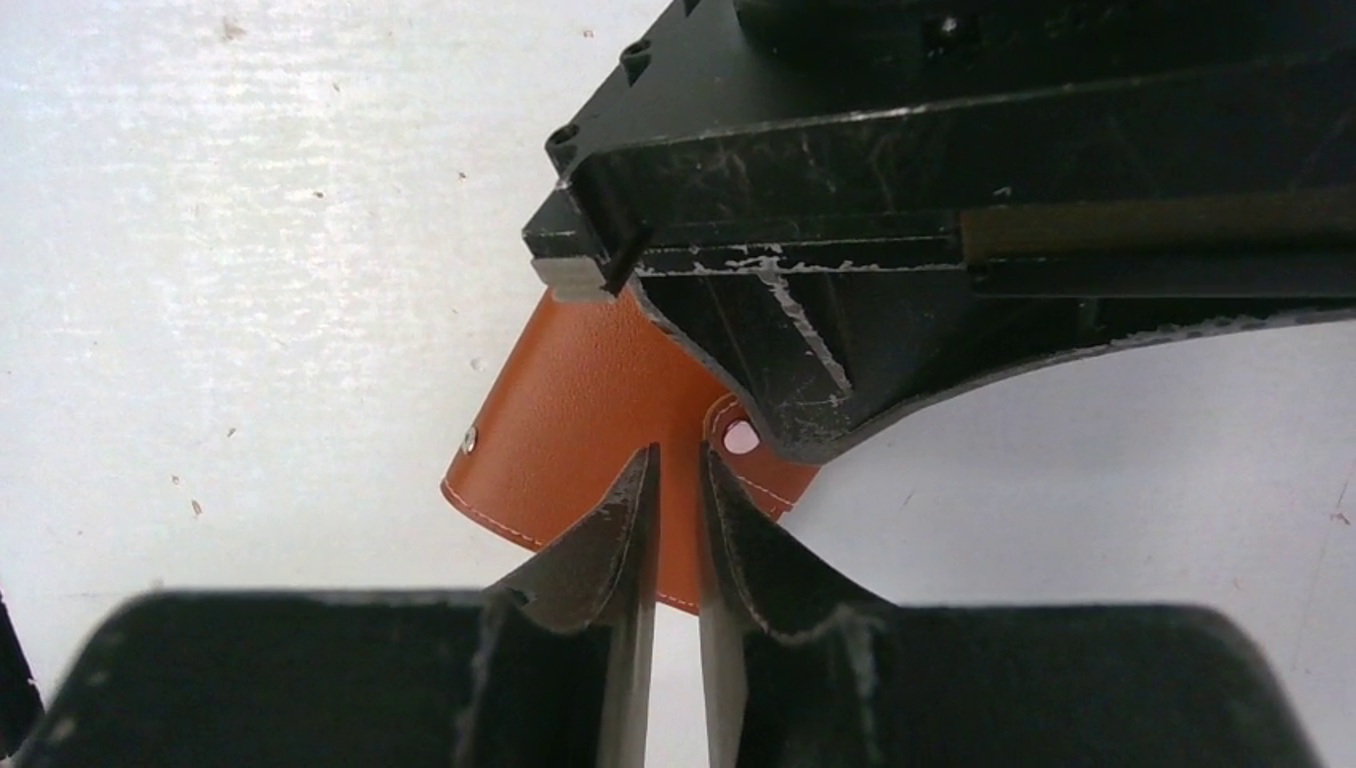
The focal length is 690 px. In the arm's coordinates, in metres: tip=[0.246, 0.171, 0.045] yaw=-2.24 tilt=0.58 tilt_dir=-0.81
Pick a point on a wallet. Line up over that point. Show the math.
Wallet: at (600, 392)
Going straight down, the gripper lands at: (670, 434)
Gap right in the picture ≈ -0.016 m
Gap up in the picture ≈ 0.010 m
Picture right, in the arm's axes = (cos(yaw), sin(yaw)) = (cos(-2.24), sin(-2.24)) = (-0.620, -0.784)
Picture up, in the arm's axes = (-sin(yaw), cos(yaw)) = (0.784, -0.620)
Move = gap right × picture right + gap up × picture up = -0.016 × (-0.620, -0.784) + 0.010 × (0.784, -0.620) = (0.018, 0.006) m
New position = tip + move = (0.246, 0.171) + (0.018, 0.006) = (0.264, 0.177) m
Length of the move = √(0.018² + 0.006²) = 0.019 m
Already lined up (within 0.02 m)? 0.019 < 0.02, so yes
